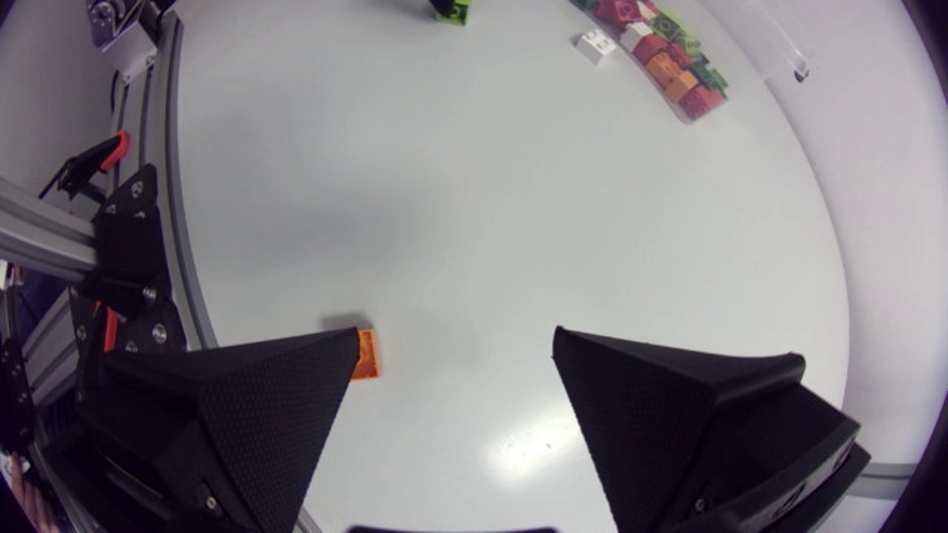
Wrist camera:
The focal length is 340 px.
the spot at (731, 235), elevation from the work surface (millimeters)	0
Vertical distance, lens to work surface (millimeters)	233
